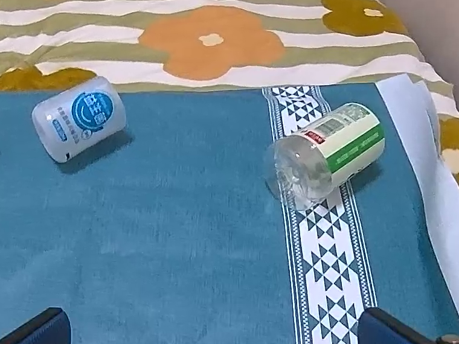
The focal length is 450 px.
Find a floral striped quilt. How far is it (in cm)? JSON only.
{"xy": [181, 15], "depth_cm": 93.4}
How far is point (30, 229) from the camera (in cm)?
37.1
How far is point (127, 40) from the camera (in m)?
0.877
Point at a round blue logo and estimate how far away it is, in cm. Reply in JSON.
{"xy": [90, 108], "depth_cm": 38.9}
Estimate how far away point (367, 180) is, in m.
0.421
